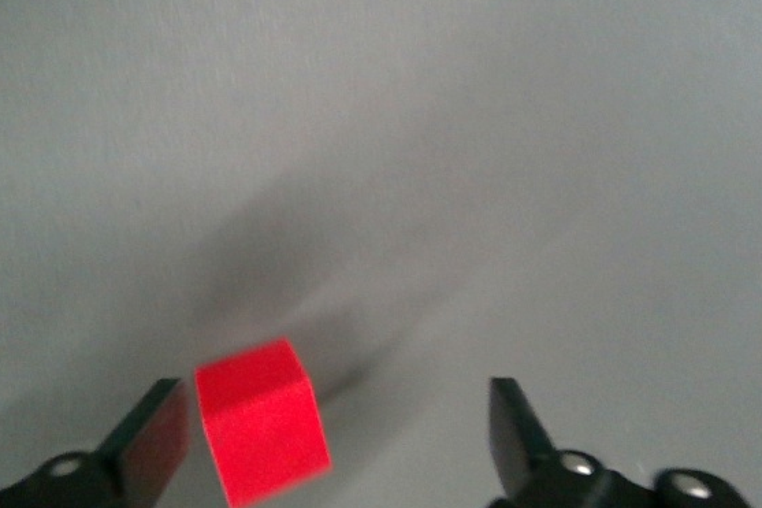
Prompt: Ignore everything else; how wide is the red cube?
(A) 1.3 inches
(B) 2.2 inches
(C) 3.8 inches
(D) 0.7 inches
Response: (A)

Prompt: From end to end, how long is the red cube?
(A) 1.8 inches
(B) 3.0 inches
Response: (A)

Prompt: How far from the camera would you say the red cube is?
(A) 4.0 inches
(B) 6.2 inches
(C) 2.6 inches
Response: (B)

